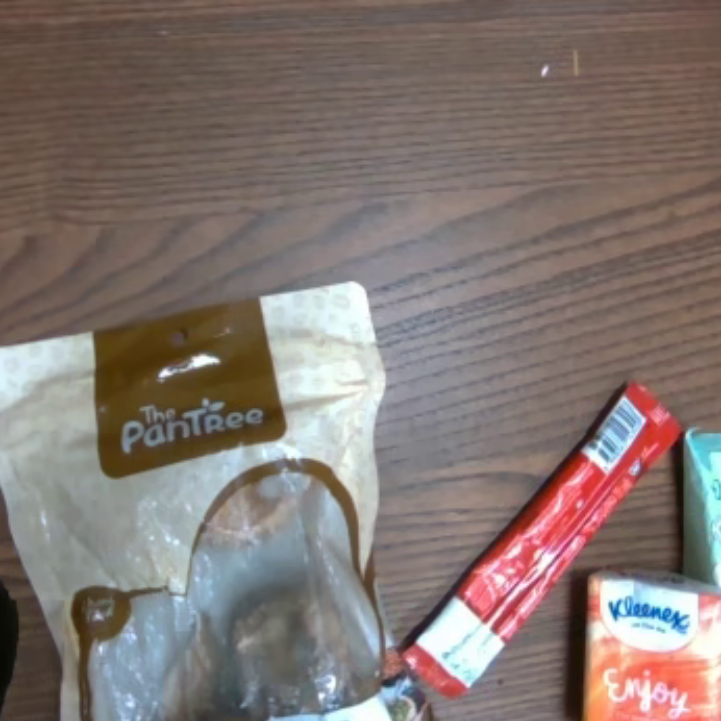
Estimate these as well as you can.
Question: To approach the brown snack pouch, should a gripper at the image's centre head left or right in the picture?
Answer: left

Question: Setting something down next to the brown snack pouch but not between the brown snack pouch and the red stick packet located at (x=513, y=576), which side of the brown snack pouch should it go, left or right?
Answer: left

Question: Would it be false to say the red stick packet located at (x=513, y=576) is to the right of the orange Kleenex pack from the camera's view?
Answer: yes

